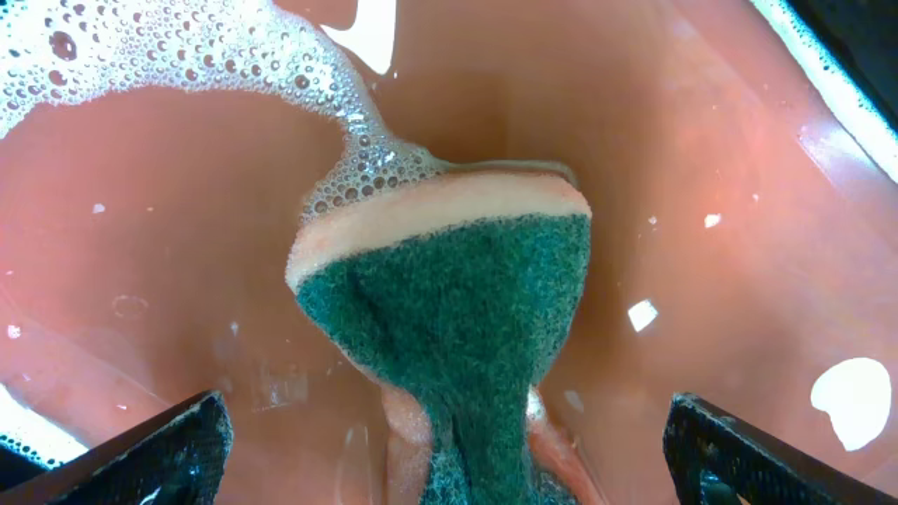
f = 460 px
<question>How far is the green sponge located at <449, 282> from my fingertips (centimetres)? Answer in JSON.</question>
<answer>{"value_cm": 3.6}</answer>
